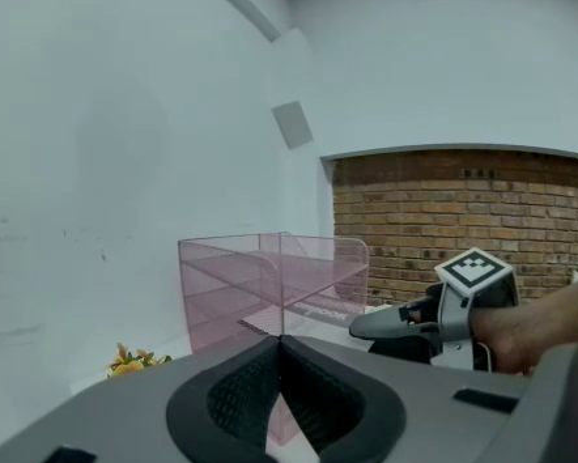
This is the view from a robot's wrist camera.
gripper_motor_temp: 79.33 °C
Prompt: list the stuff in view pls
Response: A pink mesh organizer, yellow flowers, a hand-held gripper with a marker, someone's hand, and a brick wall section.

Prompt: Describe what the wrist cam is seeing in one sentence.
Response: A pink mesh organizer stands near a pale wall with yellow flowers to its left, while a hand at the right holds a gripper device with a square black-and-white marker on it.

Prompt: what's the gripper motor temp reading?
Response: 79.33 °C

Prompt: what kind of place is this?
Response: Indoors, pale walls and a brick section

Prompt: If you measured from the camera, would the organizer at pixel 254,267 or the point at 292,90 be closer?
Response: The organizer at pixel 254,267.

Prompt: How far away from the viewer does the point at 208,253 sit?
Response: 27.7 cm.

